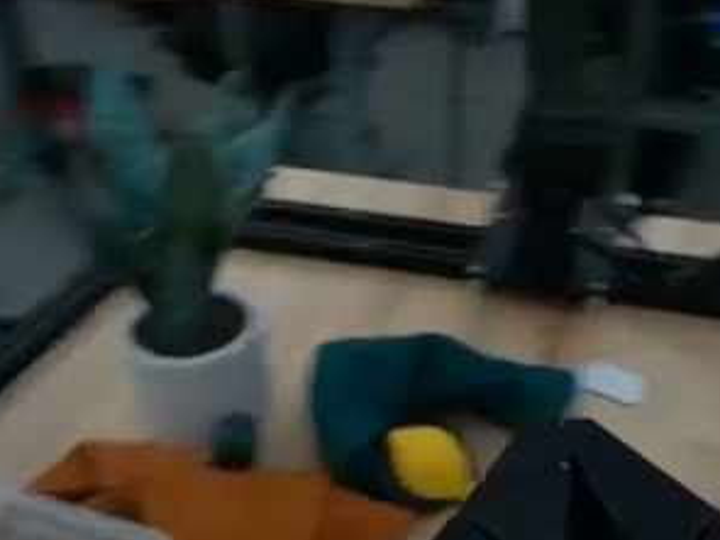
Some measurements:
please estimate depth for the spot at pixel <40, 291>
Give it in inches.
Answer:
around 106.7 inches
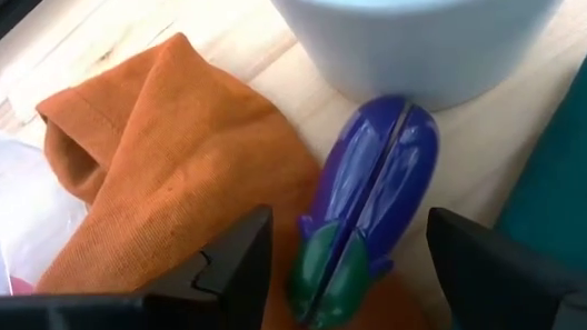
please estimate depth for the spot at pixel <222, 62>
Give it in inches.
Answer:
around 6.7 inches
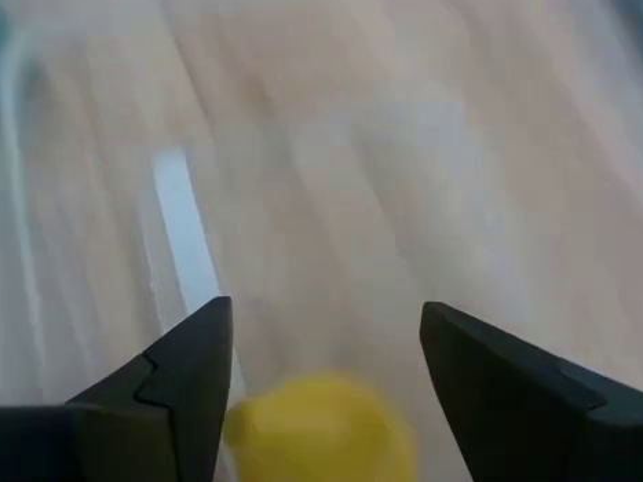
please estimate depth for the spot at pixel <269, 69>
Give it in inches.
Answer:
around 6.8 inches
